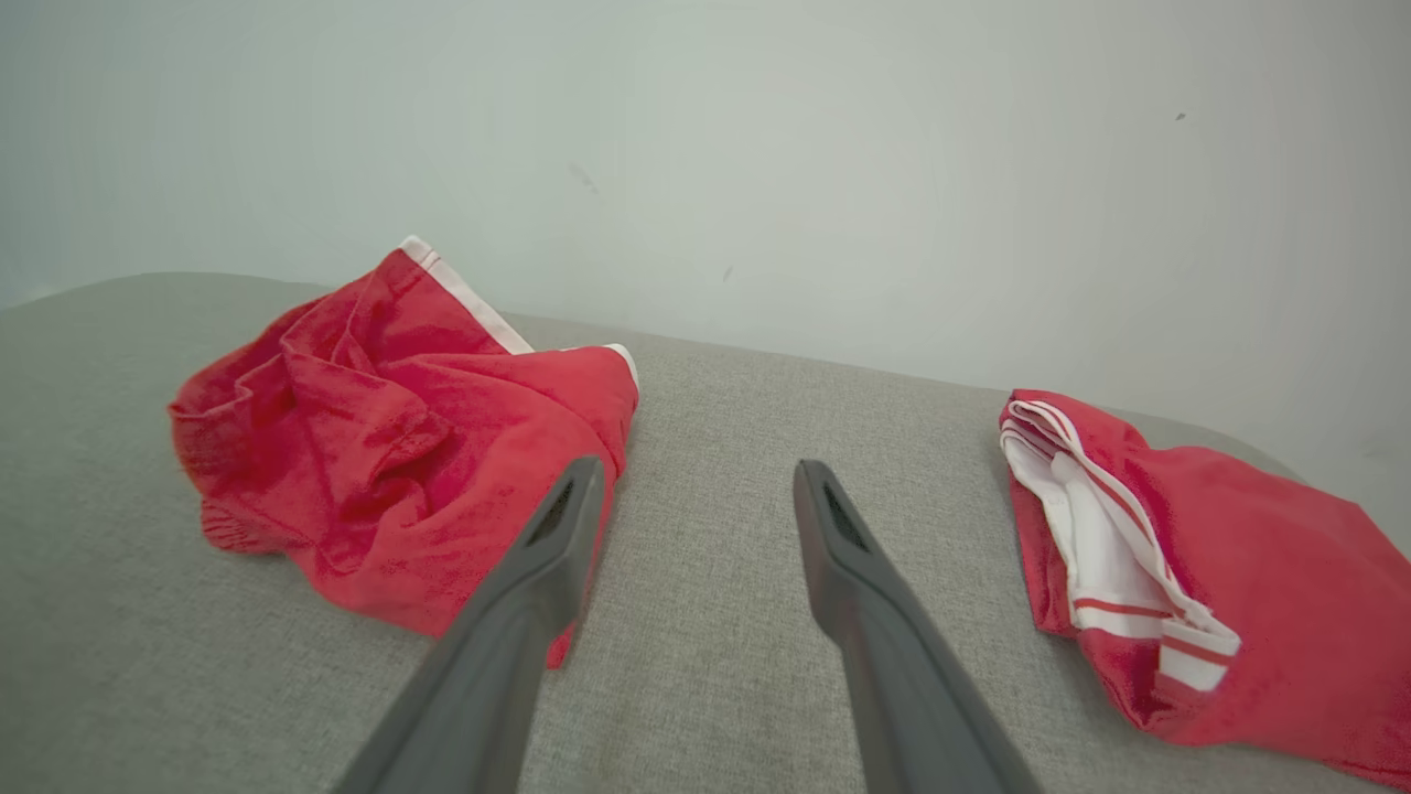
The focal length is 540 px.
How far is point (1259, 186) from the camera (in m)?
0.445
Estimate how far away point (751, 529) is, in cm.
24.0
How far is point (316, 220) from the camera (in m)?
0.679
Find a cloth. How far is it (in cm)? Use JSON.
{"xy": [379, 433], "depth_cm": 20.4}
